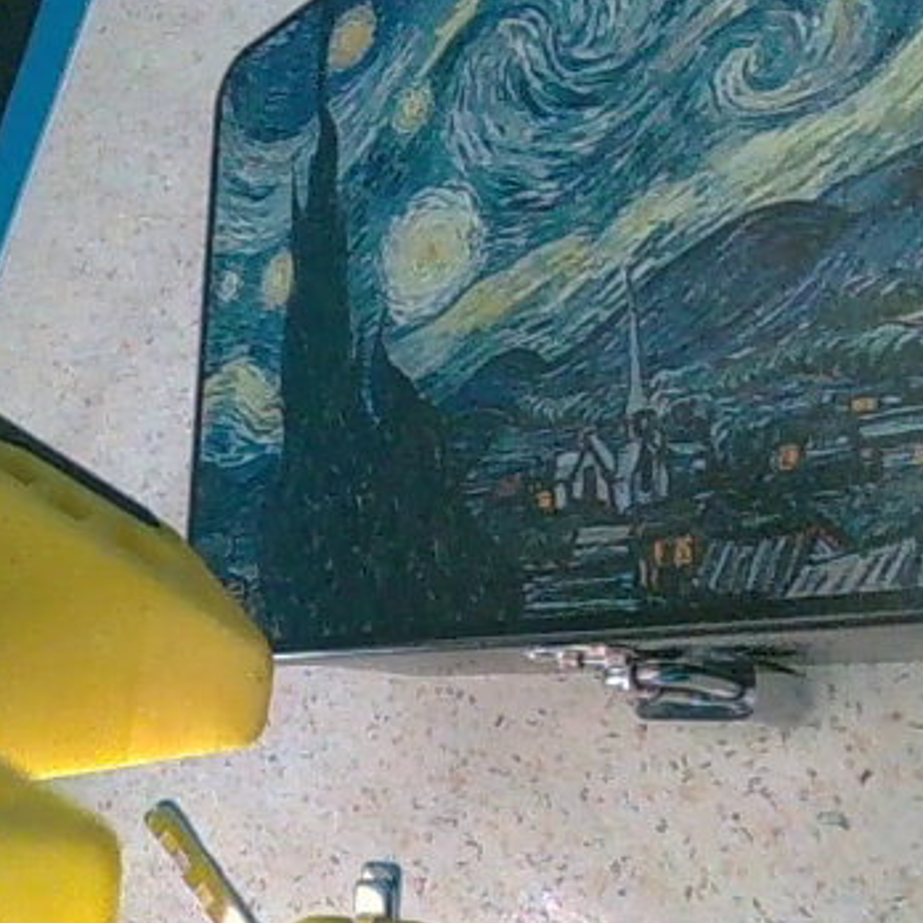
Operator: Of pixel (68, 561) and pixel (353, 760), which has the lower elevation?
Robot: It's pixel (353, 760).
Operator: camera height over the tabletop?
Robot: The camera is at 24.8cm.
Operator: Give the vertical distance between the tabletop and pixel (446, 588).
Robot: It's 8.6cm up.
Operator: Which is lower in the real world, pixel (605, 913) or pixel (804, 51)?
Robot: It's pixel (605, 913).
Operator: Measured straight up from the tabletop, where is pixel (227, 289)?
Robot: It's 8.5cm up.
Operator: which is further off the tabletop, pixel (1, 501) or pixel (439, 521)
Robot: Pixel (1, 501) is higher.
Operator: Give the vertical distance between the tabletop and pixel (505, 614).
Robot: It's 8.6cm up.
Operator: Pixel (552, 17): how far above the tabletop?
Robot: Its height is 8.5cm.
